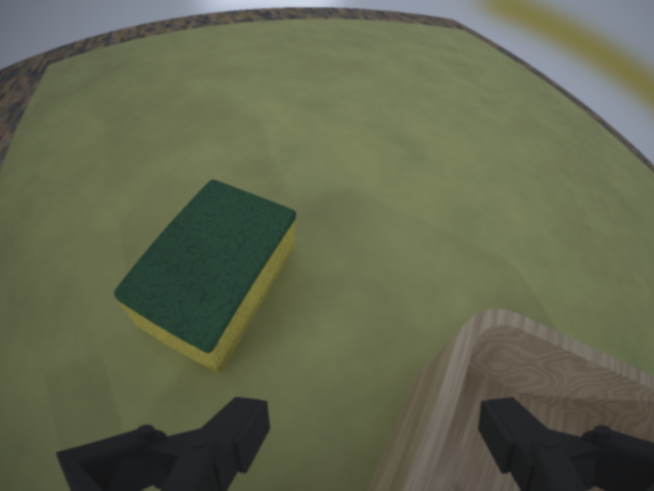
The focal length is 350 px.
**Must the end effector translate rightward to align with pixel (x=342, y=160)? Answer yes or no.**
No.

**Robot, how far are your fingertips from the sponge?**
Approximately 10.5 centimetres.

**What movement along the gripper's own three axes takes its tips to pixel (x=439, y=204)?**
Right by 5.2 centimetres, up by 7.9 centimetres, forward by 18.1 centimetres.

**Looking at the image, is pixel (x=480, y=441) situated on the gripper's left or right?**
Right.

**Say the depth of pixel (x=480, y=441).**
Approximately 15.8 centimetres.

